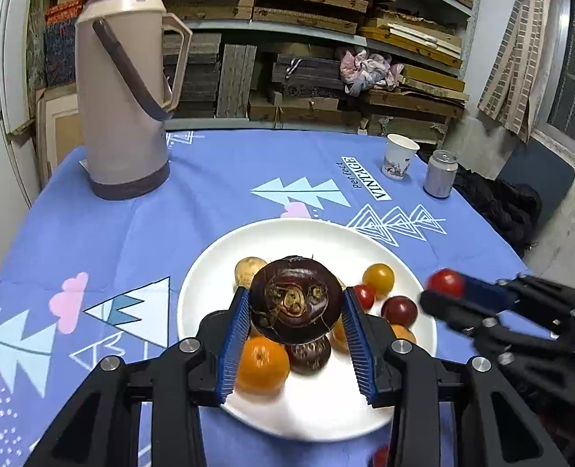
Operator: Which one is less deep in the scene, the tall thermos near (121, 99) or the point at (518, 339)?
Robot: Looks like the point at (518, 339).
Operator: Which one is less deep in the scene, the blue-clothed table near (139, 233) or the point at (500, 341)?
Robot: Looks like the point at (500, 341).
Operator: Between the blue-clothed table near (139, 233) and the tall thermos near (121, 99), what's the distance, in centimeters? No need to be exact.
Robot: I'd say 19 cm.
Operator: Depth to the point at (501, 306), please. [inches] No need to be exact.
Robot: Somewhere near 5 in.
